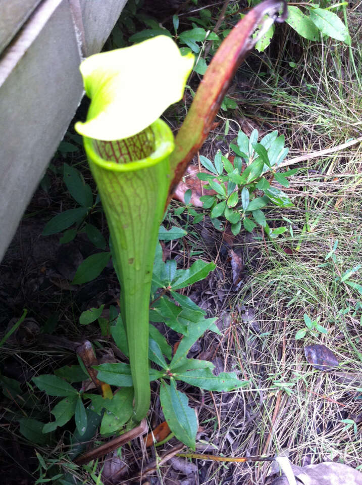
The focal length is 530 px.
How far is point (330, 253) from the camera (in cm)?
115.5
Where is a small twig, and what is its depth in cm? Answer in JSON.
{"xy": [225, 458], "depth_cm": 91.3}
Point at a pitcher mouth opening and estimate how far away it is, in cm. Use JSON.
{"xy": [132, 148], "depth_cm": 53.6}
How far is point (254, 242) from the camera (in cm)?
114.8
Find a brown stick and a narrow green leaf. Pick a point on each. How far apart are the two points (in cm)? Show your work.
Brown stick: at (113, 444), depth: about 81.0 cm
Narrow green leaf: at (178, 414), depth: about 78.1 cm
Offset across the image: about 11.5 cm
Depth offset = 81.0 - 78.1 = 2.9 cm
Distance = sqrt(offset across the image^2 + depth offset^2) = sqrt(11.5^2 + 2.9^2) = 11.9 cm
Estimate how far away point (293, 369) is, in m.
1.041
